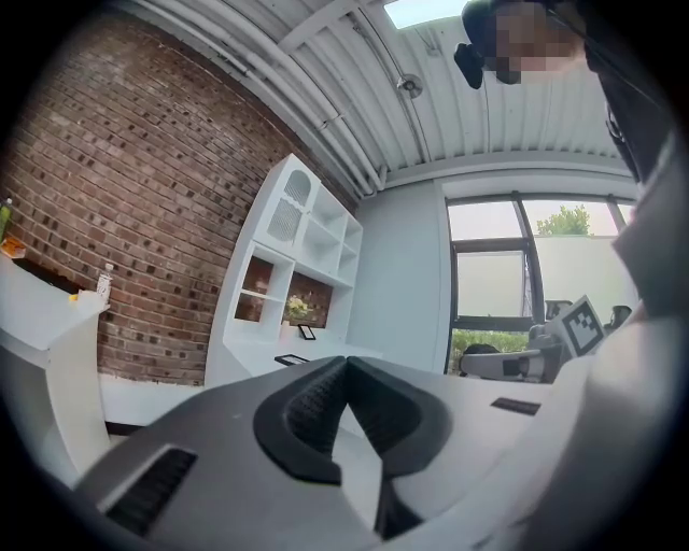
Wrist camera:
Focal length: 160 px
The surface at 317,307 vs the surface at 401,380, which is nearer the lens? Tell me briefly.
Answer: The closer one is the surface at 401,380.
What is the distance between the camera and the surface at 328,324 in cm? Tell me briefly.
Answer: Approximately 149 centimetres.
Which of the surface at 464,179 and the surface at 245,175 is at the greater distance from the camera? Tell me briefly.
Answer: Probably the surface at 464,179.
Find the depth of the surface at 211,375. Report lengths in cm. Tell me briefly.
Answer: 60 centimetres, roughly.
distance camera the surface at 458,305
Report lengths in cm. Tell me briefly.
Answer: About 145 centimetres.
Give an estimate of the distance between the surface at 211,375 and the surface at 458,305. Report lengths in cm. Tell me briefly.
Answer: Looks like 203 centimetres.
